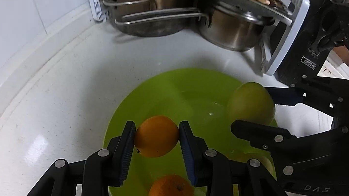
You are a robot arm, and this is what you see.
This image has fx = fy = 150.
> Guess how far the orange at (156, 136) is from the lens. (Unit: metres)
0.104 m
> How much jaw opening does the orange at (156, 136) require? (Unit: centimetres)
3.5 cm
